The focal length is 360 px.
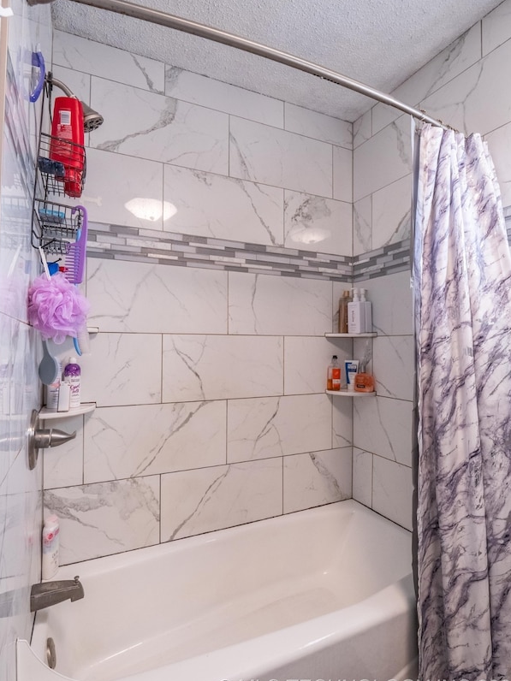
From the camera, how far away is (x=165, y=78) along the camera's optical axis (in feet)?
5.33

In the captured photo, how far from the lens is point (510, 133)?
1309mm

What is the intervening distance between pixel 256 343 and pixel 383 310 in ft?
2.18

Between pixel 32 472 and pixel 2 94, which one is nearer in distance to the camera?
pixel 2 94

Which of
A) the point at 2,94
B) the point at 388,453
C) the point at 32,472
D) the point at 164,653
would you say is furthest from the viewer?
the point at 388,453

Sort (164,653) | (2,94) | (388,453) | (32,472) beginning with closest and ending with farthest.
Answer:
(2,94)
(32,472)
(164,653)
(388,453)

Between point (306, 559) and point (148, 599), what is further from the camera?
point (306, 559)

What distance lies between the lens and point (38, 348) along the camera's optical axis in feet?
3.79

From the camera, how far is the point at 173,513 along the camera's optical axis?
1.60m

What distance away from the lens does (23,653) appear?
80 cm

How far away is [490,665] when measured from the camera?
1073mm

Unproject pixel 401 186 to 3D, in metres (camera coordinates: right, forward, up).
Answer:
(0.71, 1.75, 0.74)

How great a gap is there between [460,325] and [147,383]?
1.21 m

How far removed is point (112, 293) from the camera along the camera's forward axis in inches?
59.0

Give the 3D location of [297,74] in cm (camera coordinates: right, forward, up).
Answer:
(19, 169, 124)

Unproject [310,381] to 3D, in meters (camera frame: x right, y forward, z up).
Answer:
(0.29, 1.91, -0.22)

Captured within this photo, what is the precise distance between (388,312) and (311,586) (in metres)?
1.39

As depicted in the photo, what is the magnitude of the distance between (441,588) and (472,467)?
44 centimetres

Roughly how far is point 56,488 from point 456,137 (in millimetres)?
1972

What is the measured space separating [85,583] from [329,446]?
4.13 feet

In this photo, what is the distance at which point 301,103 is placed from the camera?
1.91 meters

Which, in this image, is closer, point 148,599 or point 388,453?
point 148,599

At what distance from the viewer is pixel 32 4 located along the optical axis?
824 mm
